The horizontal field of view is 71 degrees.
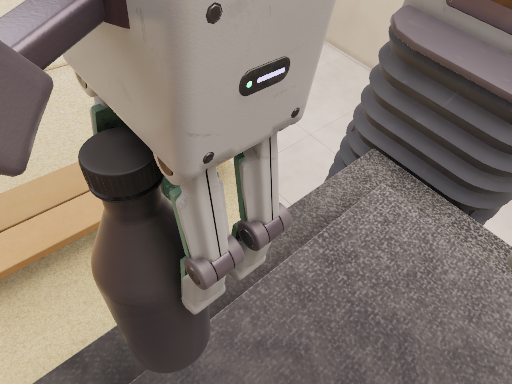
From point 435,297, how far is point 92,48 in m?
0.437

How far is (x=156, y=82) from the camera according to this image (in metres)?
0.088

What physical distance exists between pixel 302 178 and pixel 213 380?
1491mm

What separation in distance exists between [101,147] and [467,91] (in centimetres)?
51.2

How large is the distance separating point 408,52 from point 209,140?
525mm

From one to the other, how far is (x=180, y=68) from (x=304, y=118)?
81.72 inches

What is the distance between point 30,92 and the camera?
73 millimetres

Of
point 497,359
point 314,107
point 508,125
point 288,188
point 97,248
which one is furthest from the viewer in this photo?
point 314,107

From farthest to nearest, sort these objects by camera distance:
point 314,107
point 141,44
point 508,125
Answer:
1. point 314,107
2. point 508,125
3. point 141,44

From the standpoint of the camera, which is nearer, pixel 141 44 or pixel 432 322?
pixel 141 44

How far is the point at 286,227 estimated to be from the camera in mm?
170

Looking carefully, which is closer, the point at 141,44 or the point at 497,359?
the point at 141,44

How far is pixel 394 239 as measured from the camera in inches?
18.39

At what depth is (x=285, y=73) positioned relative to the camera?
10.5 centimetres

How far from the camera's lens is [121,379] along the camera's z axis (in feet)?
1.173

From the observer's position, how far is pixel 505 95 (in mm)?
460

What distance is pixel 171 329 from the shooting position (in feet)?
0.679

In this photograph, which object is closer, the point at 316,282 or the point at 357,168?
the point at 316,282

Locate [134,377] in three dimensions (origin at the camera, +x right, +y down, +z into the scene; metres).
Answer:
(-0.121, 0.185, 0.360)

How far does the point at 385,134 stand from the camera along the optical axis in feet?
2.084

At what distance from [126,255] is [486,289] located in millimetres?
442

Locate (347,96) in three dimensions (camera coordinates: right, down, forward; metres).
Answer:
(0.584, -0.609, 2.307)

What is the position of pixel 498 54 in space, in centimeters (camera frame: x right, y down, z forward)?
(35.0, -19.9, 52.2)
